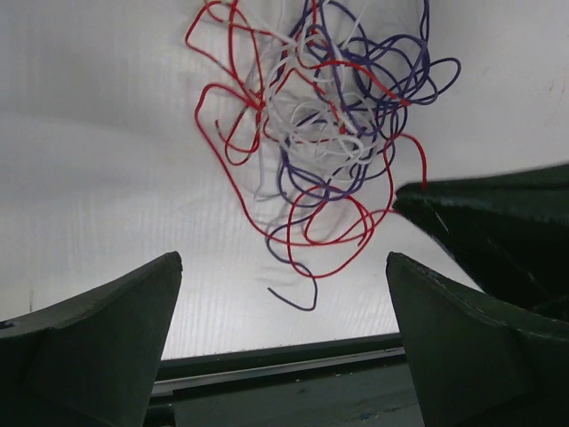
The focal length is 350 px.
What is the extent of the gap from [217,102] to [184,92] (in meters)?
0.017

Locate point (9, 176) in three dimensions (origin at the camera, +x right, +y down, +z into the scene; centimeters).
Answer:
(-12.7, -1.9, 15.7)

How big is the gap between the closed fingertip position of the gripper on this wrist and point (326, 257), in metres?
0.106

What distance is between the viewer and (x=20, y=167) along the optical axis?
158mm

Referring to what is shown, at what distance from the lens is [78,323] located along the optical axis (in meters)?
0.076

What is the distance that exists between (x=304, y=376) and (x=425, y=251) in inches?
5.80

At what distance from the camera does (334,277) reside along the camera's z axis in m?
0.262

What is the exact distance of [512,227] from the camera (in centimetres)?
14.4

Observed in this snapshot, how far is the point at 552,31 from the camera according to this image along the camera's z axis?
0.814 feet

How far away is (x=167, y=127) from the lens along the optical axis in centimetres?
17.5

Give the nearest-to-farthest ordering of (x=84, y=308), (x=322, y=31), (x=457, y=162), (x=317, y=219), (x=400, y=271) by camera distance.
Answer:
(x=84, y=308)
(x=400, y=271)
(x=322, y=31)
(x=317, y=219)
(x=457, y=162)

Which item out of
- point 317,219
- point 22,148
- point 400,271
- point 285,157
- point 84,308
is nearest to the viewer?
point 84,308

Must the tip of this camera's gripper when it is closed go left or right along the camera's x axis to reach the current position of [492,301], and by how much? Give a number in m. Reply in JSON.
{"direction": "right", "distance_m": 0.056}

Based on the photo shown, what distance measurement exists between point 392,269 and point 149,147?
5.13 inches

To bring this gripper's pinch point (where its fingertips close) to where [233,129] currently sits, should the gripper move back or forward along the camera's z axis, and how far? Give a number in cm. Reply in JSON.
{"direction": "forward", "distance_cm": 3.9}

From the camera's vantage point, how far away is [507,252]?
153 millimetres

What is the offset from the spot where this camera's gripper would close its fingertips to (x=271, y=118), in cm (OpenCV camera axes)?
(-0.7, -7.3, 4.5)

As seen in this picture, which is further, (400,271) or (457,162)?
(457,162)

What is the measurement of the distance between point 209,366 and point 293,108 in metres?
0.186

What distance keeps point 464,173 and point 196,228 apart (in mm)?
207

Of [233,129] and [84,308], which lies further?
[233,129]

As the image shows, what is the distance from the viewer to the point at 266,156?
202 mm

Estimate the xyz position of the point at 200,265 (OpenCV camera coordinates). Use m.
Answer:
(-0.053, 0.028, 0.214)

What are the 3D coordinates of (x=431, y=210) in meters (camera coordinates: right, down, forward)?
(0.069, -0.004, 0.166)

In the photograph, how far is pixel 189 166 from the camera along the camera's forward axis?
0.187m

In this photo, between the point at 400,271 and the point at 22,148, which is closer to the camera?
the point at 400,271

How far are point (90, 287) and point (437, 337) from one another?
0.180 meters
